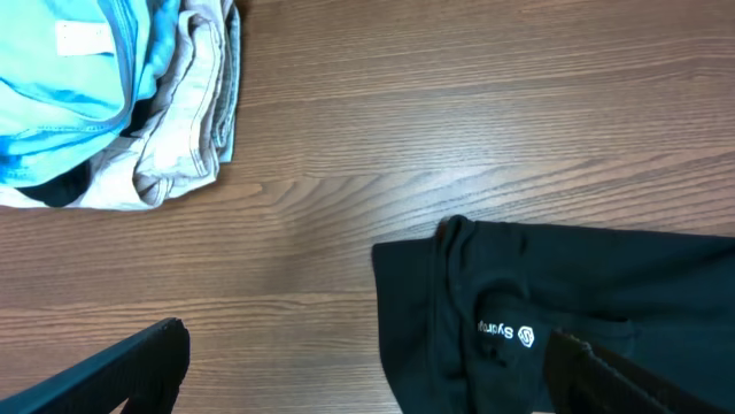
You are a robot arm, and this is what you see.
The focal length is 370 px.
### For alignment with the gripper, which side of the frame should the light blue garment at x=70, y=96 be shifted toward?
Right

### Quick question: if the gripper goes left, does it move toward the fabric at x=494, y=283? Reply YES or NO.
NO

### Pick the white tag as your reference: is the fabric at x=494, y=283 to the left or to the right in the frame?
Right

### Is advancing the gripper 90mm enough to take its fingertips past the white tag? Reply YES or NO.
NO

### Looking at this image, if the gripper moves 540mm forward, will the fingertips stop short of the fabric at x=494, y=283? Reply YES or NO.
NO

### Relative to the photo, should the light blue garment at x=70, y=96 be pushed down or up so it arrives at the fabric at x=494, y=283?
Down

